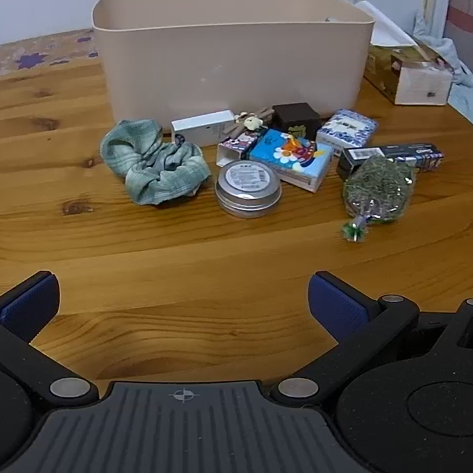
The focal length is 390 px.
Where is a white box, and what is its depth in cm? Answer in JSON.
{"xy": [202, 127], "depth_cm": 35.7}
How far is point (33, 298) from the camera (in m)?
0.11
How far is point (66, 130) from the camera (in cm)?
41.7
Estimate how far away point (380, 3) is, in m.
0.80
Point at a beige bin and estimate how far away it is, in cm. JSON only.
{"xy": [233, 56], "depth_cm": 33.4}
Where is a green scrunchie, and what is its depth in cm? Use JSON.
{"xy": [155, 167], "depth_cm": 33.0}
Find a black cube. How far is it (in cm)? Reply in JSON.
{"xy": [296, 118], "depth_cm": 35.7}
